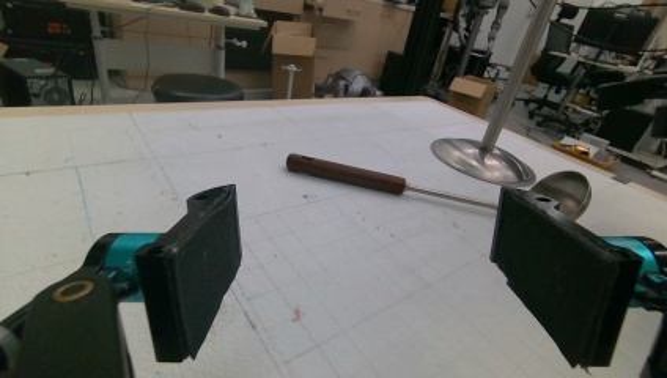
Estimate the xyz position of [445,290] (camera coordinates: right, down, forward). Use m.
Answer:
(0.082, 0.074, 0.248)

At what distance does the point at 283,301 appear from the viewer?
215 mm

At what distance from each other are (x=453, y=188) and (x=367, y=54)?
3110mm

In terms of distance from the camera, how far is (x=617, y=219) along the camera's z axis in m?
0.408

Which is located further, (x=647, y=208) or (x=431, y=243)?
(x=647, y=208)

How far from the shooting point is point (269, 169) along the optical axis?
0.361m

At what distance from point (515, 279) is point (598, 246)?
2.9 centimetres

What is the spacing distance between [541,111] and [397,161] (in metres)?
3.951

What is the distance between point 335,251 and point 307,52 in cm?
213.6

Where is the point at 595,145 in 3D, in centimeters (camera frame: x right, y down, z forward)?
(204.9, -33.9, 265.1)

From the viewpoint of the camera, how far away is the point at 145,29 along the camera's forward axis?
6.234 ft

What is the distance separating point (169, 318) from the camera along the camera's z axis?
0.219ft

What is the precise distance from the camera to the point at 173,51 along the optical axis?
5.983 ft

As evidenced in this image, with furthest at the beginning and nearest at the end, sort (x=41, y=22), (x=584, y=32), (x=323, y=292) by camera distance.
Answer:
(x=584, y=32)
(x=41, y=22)
(x=323, y=292)

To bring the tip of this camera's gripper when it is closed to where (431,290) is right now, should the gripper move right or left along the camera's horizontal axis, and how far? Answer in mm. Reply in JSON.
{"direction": "right", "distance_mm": 61}

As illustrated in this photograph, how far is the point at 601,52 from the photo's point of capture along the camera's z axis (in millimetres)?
3159

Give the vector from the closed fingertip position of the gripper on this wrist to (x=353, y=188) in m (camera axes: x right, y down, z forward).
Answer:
(0.011, -0.008, 0.243)

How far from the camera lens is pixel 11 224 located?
23.1 cm

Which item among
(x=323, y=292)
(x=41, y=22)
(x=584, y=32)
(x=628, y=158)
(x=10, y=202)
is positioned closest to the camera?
(x=323, y=292)

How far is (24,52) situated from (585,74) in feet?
14.720

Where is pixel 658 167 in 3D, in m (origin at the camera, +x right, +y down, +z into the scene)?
(2.640, -0.173, 2.759)

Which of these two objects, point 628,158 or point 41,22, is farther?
point 628,158

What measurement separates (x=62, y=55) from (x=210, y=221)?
109.84 inches

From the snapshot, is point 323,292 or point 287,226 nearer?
point 323,292

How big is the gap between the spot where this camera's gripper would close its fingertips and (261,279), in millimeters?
138

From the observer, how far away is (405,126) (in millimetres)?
566

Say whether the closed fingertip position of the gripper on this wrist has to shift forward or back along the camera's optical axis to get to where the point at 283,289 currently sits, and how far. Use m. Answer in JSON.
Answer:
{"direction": "forward", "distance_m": 0.110}
